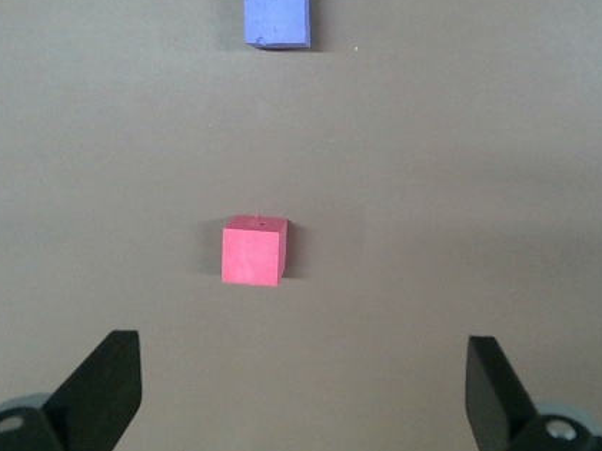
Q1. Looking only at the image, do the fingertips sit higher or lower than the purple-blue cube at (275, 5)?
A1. lower

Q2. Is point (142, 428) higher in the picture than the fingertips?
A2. no

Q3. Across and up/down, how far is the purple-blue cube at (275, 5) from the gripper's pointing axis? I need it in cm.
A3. 5.4 cm left, 17.9 cm up

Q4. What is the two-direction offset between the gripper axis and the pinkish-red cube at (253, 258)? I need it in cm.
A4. 8.0 cm left, 7.9 cm down

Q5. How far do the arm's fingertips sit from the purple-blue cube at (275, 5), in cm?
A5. ~44.4 cm

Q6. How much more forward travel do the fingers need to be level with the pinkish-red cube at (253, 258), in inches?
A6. ~16.2 in

